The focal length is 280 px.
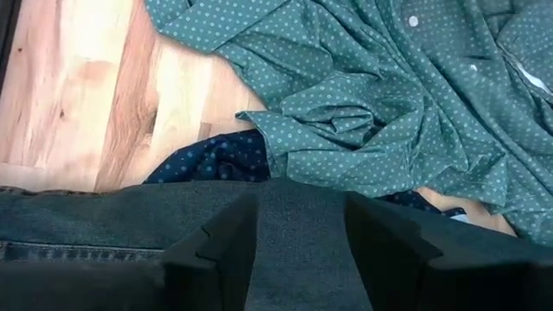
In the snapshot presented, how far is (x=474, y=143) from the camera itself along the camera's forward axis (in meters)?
0.30

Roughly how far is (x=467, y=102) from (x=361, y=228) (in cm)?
28.9

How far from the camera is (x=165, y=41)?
282mm

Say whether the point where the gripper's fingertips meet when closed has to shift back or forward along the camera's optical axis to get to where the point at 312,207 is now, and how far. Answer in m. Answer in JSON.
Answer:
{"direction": "forward", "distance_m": 0.137}

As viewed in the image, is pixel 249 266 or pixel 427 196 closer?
pixel 249 266

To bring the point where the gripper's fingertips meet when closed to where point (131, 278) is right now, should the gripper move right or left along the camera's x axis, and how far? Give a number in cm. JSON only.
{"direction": "left", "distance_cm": 2.8}

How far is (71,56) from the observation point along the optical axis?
0.27 metres

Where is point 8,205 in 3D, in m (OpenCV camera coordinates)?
(-0.214, 0.037, 0.219)

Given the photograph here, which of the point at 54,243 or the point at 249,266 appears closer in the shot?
the point at 249,266

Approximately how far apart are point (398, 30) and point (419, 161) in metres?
0.14

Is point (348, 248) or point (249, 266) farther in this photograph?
point (348, 248)

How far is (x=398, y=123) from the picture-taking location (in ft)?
0.90

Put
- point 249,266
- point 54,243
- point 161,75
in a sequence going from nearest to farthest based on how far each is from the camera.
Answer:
point 249,266
point 54,243
point 161,75

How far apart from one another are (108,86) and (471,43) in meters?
0.39

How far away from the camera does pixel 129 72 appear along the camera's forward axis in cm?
27.7

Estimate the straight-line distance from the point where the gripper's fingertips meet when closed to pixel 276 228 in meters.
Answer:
0.13

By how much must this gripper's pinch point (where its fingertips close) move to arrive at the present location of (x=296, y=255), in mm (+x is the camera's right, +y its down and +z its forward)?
(5, 62, 123)

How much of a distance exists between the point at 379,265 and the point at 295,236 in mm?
164

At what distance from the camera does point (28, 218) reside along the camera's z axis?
215mm

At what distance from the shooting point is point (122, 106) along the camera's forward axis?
0.903ft

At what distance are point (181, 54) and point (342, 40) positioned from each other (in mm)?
164

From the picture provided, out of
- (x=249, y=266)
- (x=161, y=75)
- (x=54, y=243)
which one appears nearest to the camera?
(x=249, y=266)

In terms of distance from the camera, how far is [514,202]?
30.4 centimetres

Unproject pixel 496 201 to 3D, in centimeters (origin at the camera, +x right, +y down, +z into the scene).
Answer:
(22.5, 4.5, 28.6)

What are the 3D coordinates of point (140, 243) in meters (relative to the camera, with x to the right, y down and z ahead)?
(-0.109, 0.067, 0.218)

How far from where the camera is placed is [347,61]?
0.934ft

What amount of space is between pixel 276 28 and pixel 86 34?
0.19m
